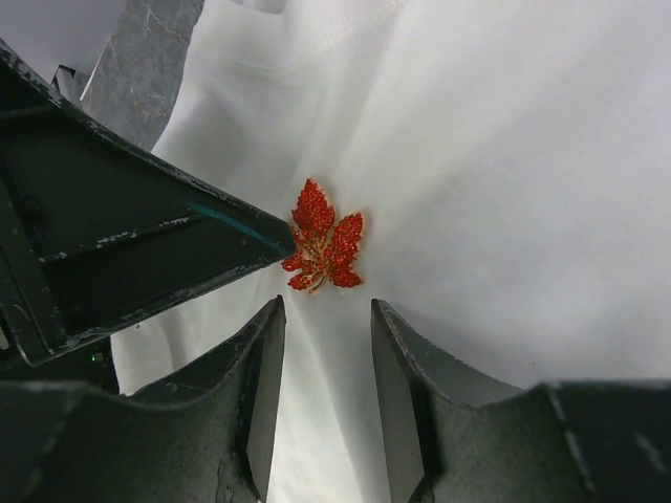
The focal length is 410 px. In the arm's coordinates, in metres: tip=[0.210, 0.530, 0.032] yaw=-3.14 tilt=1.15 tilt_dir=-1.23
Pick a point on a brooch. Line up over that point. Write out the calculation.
Brooch: at (323, 252)
Spot straight below the gripper: (345, 310)
Error right in the picture ~ -0.011 m
Error up in the picture ~ 0.024 m
Picture right, in the arm's axes = (cos(yaw), sin(yaw)) = (cos(-3.14), sin(-3.14)) = (-1.000, -0.002)
Picture up, in the arm's axes = (-sin(yaw), cos(yaw)) = (0.002, -1.000)
Move = error right * picture right + error up * picture up = -0.011 * (-1.000, -0.002) + 0.024 * (0.002, -1.000) = (0.011, -0.024) m
New position = tip + move = (0.210, 0.530) + (0.011, -0.024) = (0.221, 0.506) m
Length of the move = sqrt(0.011**2 + (-0.024)**2) = 0.026 m
Already lined up (within 0.02 m)? 0.026 >= 0.02, so no
